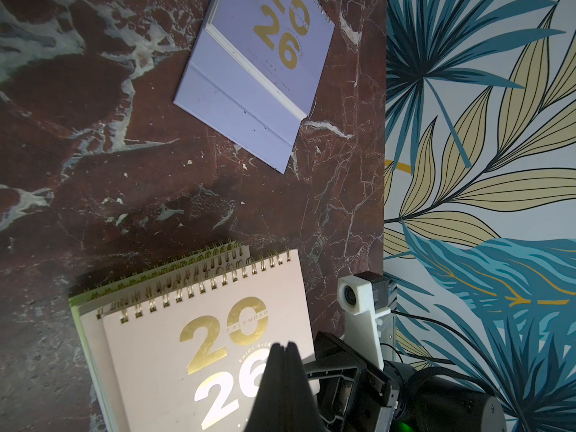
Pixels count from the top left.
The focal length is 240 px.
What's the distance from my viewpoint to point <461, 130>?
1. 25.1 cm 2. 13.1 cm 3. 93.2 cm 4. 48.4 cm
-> 4.
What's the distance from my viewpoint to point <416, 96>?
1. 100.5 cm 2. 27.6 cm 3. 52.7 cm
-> 3.
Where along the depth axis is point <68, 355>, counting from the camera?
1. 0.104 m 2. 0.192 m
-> 2.
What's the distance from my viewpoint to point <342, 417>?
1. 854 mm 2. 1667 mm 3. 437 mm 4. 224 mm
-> 4.
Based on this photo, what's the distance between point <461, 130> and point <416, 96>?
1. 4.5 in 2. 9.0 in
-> 1.
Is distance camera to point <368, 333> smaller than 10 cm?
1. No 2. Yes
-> 1.
